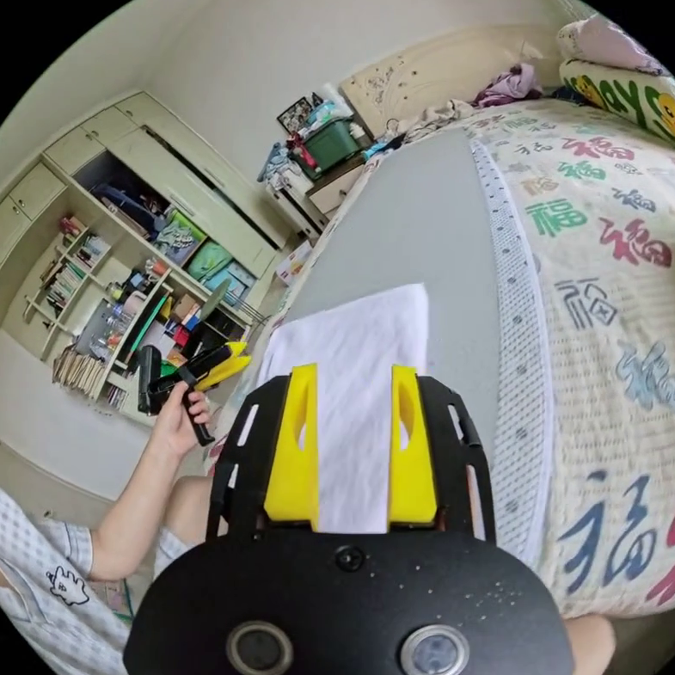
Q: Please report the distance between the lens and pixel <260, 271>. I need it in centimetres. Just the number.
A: 289.3
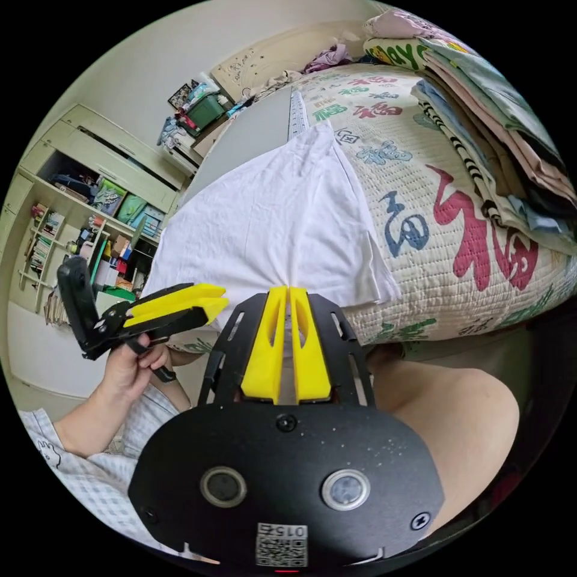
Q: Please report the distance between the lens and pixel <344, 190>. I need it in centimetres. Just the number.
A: 22.5
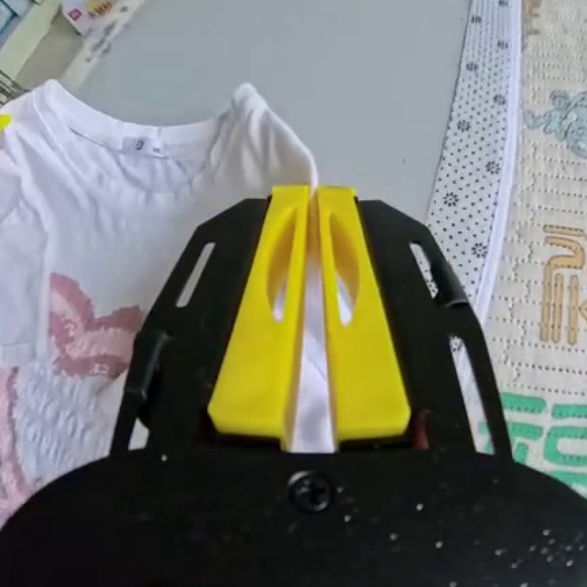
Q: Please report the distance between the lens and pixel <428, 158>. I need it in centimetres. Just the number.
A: 30.7
